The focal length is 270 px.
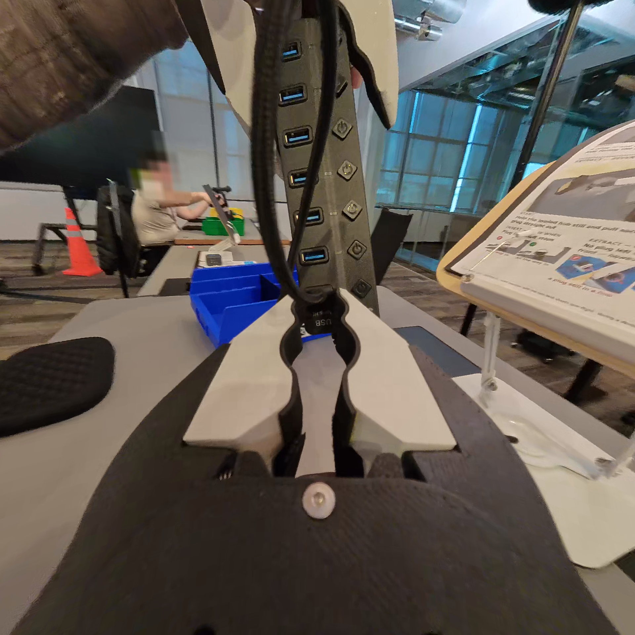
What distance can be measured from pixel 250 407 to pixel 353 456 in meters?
0.257

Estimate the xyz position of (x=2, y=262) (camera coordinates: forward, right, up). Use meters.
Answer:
(3.217, -3.799, 0.665)

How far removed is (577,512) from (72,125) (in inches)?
165.96

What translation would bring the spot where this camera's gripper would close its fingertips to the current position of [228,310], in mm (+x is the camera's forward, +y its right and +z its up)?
(222, -126, -5)

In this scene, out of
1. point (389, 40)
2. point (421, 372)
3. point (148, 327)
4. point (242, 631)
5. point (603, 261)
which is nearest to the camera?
point (242, 631)

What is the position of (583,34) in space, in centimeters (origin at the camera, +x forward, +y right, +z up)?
(259.5, 258.8, 275.6)

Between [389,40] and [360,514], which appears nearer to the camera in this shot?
[360,514]

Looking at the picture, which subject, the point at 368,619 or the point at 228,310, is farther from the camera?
the point at 228,310

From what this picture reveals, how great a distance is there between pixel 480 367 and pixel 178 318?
58.6cm

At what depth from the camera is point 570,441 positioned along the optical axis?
1.058 feet

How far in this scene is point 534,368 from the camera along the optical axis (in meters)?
1.903

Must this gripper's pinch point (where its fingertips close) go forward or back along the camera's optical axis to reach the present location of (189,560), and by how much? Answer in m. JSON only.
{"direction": "back", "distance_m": 0.110}

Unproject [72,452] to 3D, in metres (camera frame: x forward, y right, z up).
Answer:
(0.273, -0.251, -0.139)

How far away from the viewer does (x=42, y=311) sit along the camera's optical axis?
87.85 inches

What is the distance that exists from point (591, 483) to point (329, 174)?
395mm

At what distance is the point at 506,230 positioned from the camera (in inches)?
13.25

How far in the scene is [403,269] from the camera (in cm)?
417.0

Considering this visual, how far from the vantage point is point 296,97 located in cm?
14.6

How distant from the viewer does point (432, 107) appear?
4.875 m

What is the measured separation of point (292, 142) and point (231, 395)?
14.0cm

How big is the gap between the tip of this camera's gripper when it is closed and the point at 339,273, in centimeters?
1.6

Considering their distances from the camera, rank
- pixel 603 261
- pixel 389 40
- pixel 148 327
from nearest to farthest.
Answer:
pixel 389 40 < pixel 603 261 < pixel 148 327

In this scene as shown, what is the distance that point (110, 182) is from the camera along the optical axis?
1540 millimetres

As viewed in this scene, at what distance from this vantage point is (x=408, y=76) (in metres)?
3.662

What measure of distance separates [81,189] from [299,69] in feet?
13.123

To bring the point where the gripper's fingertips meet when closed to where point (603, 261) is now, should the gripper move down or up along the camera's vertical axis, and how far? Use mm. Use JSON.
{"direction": "up", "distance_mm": 37}

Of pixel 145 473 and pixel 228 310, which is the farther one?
pixel 228 310
